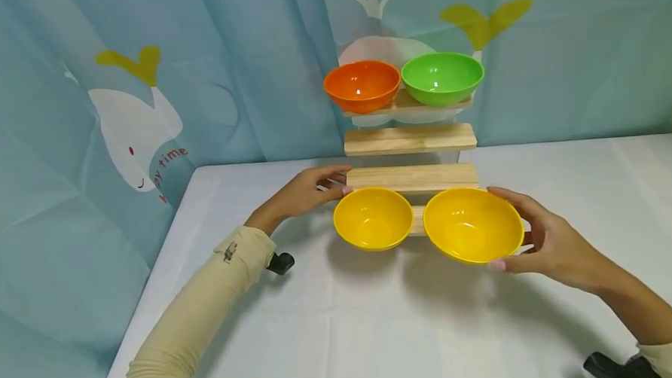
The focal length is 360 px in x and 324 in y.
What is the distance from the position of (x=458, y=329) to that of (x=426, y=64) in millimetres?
413

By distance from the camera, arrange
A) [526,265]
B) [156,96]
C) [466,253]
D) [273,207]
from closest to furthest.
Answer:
[526,265]
[466,253]
[273,207]
[156,96]

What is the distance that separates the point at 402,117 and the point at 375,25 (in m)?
0.22

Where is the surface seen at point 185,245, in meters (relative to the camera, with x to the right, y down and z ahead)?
(-0.281, 0.118, 0.663)

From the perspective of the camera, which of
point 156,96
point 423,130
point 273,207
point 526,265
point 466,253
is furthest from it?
point 156,96

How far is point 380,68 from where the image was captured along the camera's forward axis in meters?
0.55

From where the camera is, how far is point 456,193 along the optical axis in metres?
0.47

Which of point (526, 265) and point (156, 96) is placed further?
point (156, 96)

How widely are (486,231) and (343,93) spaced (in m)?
0.30

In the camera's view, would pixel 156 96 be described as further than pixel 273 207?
Yes

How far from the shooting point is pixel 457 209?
1.541 ft

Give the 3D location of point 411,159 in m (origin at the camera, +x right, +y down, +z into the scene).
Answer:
(0.152, -0.067, 0.727)

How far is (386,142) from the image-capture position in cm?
56.7

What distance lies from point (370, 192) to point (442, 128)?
0.17 metres

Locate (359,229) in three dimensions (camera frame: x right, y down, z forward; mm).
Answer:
(35, 67, 553)

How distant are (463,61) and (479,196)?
0.22m

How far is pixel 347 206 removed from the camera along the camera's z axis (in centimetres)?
54.6

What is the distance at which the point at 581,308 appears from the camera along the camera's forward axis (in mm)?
504

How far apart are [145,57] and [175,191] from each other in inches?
13.67

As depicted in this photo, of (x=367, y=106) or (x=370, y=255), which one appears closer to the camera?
(x=367, y=106)

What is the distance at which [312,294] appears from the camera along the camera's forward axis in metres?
0.57

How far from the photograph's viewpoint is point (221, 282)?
435mm

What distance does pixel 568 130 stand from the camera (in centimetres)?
68.8
